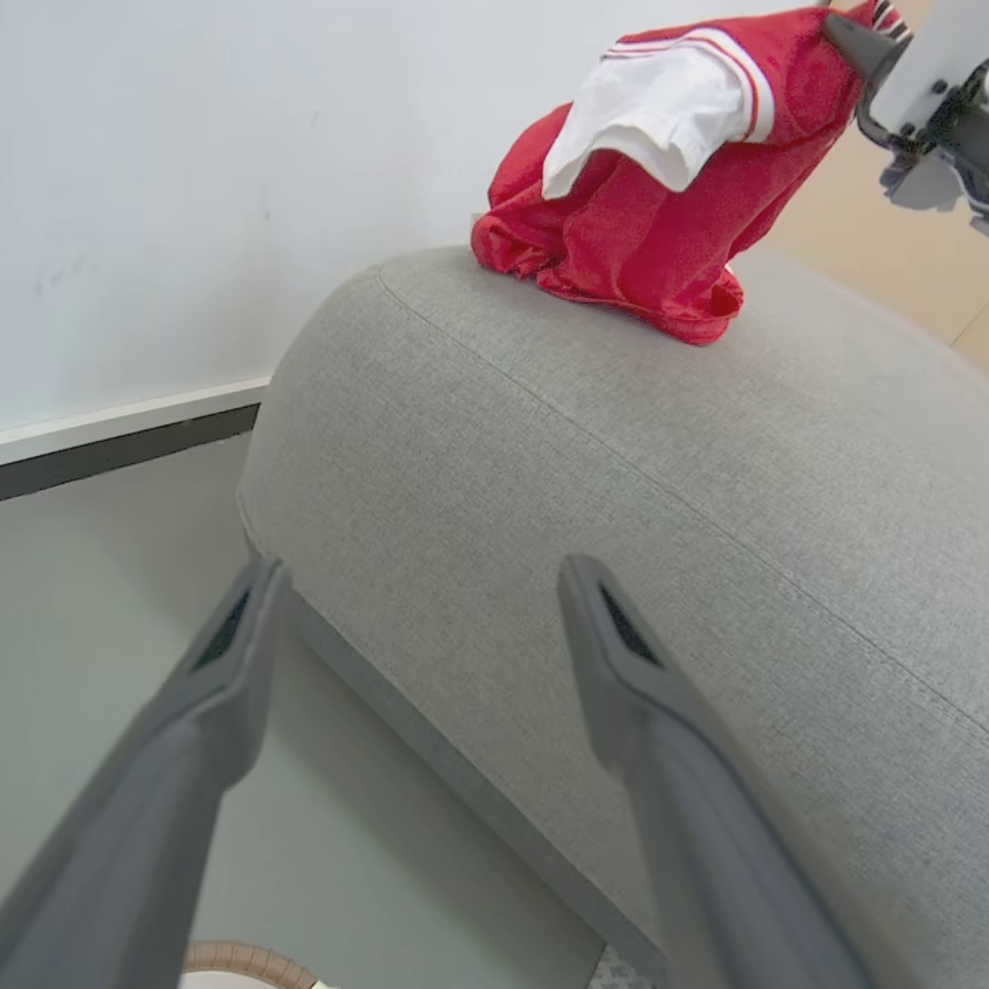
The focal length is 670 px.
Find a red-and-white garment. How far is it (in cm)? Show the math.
Position in the image: (640, 206)
Edges: (588, 77), (791, 198)
Size in the image = sqrt((791 - 588)^2 + (198 - 77)^2) = 236 px
True size ≈ 13.8 cm
Depth = focal length * true size / size in the image = 670 * 13.8 / 236 = 39.2 cm
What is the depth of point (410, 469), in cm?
40.4
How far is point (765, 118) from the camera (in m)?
0.34
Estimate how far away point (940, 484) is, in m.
0.40
